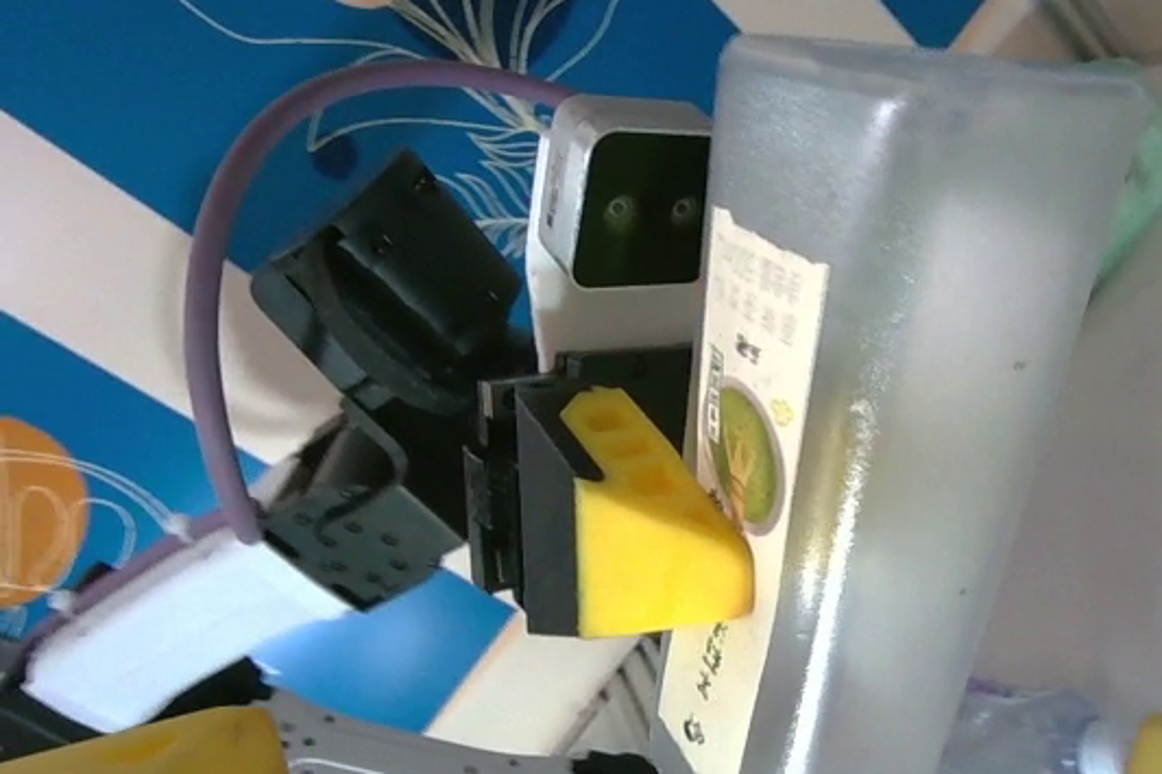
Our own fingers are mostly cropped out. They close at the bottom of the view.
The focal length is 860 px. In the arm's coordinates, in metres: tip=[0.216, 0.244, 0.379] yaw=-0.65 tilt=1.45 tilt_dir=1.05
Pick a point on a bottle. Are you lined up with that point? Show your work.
Bottle: at (938, 358)
Spot straight below the gripper: below the picture
Error right in the picture ≈ 0.035 m
Error up in the picture ≈ 0.058 m
Picture right, in the arm's axes = (cos(yaw), sin(yaw)) = (cos(-0.65), sin(-0.65)) = (0.796, -0.605)
Picture up, in the arm's axes = (-sin(yaw), cos(yaw)) = (0.605, 0.796)
Move = error right × picture right + error up × picture up = 0.035 × (0.796, -0.605) + 0.058 × (0.605, 0.796) = (0.063, 0.025) m
New position = tip + move = (0.216, 0.244) + (0.063, 0.025) = (0.279, 0.269) m
Length of the move = √(0.063² + 0.025²) = 0.068 m
Lined up (within 0.02 m)? 0.068 ≥ 0.02, so no
